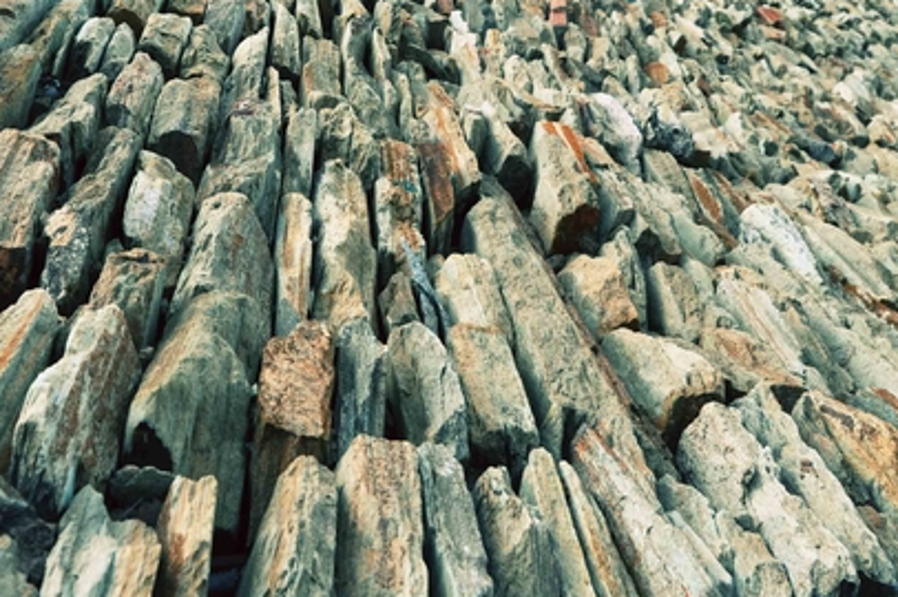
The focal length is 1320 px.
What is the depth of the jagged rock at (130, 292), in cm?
308.6
